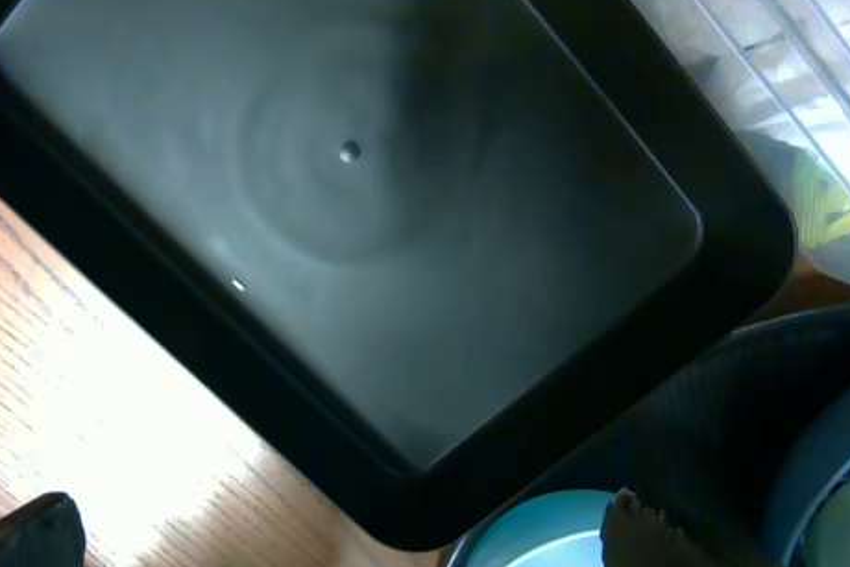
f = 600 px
[request] left or right of the gripper, the shallow black tray located at <427, 298>?
[reply] From what I can see, right.
[request] What's the camera depth reading for the shallow black tray located at <427, 298>?
[reply] Close to 9.8 inches.
